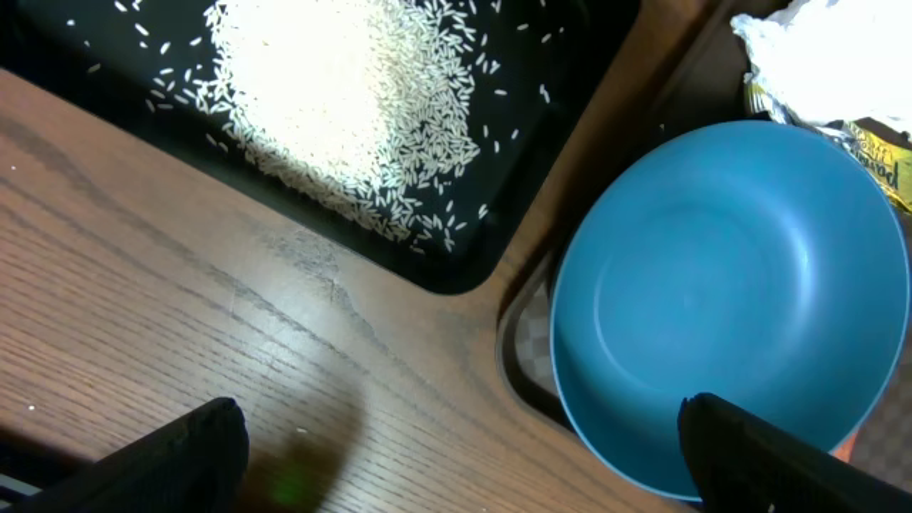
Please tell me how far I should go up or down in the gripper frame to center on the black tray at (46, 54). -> For the arm to point straight at the black tray at (46, 54), its up/down shift in the gripper's own frame is 0.063 meters up.
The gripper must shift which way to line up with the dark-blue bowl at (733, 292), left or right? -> Compared with the jaws, the dark-blue bowl at (733, 292) is off to the right.
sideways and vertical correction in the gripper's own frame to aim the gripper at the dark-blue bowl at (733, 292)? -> To center the dark-blue bowl at (733, 292) on the tool axis, the gripper moves 0.169 meters to the right and 0.072 meters down.
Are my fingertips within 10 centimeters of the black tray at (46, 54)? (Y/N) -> N
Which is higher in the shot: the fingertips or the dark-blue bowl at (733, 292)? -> The dark-blue bowl at (733, 292) is higher in the shot.
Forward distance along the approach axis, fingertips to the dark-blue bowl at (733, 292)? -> Moving straight along its axis, the tool tip reaches the level of the dark-blue bowl at (733, 292) after 0.175 meters.
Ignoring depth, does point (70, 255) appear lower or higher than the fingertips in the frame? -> In the frame, point (70, 255) appears higher than the fingertips.
